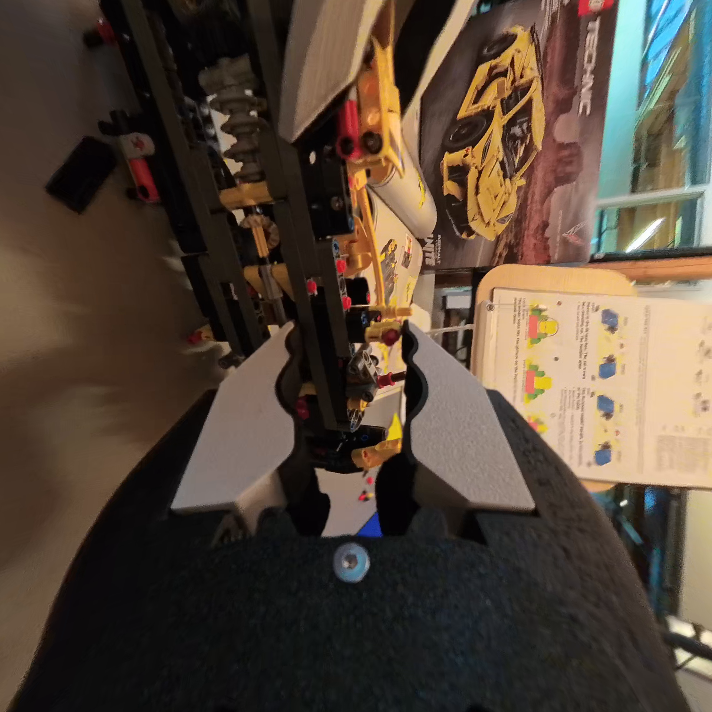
The camera sees point (299,7) at a depth of 8 cm.
Of point (499,359) and point (629,148), the camera is farther from point (629,148).
Point (526,343) sits 47 cm from the camera.
The camera sees point (380,356) at a depth of 43 cm.
Point (700,708) lies at roughly 273 cm from the camera.
From the look of it, point (135,375) is 15 cm from the camera.
